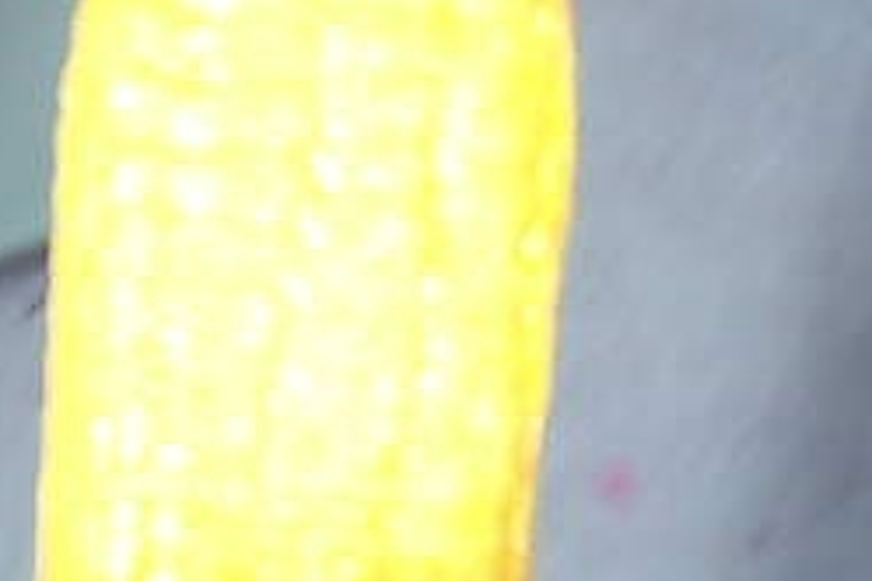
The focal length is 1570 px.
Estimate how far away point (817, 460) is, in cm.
39.2
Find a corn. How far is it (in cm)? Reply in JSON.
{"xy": [320, 61], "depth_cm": 10.4}
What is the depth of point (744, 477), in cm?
39.1
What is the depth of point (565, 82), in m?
0.109
